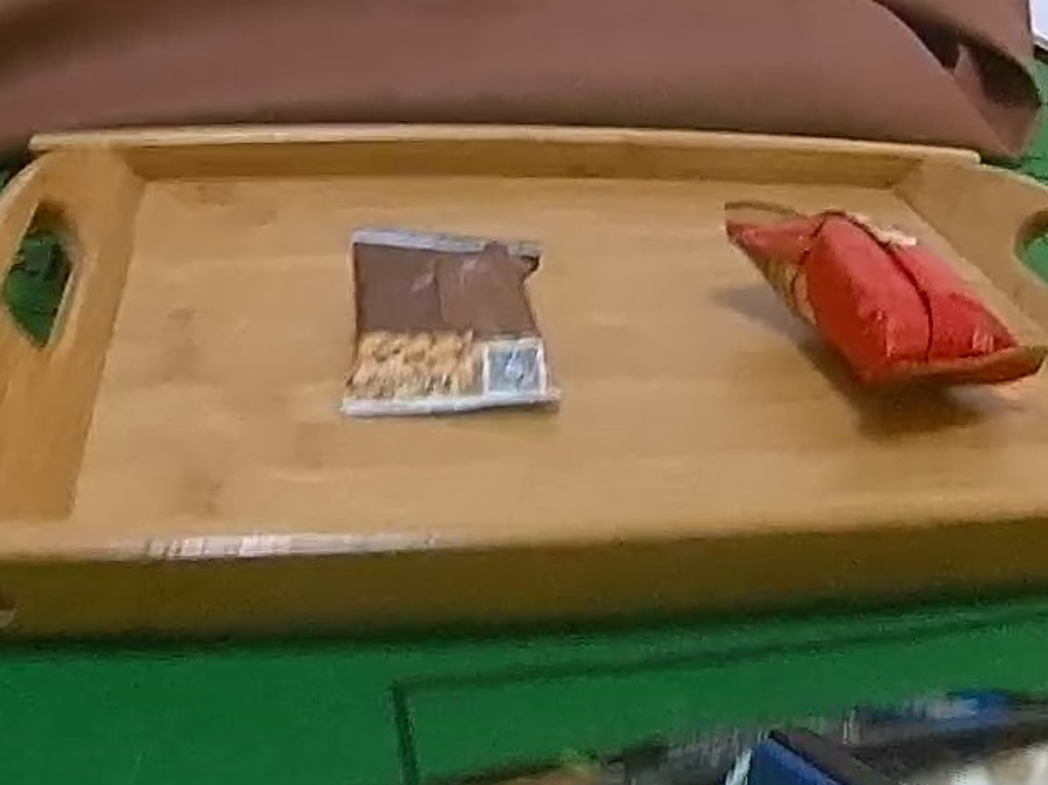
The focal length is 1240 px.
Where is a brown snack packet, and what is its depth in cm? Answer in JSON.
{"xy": [447, 321], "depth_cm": 32.5}
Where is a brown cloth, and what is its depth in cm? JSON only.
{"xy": [306, 5], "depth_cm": 52.1}
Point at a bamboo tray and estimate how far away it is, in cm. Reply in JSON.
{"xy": [206, 553], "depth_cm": 23.3}
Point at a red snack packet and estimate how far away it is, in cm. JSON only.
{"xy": [879, 304], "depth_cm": 30.7}
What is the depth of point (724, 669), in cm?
24.5
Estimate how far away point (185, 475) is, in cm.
28.5
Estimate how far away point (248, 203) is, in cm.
42.8
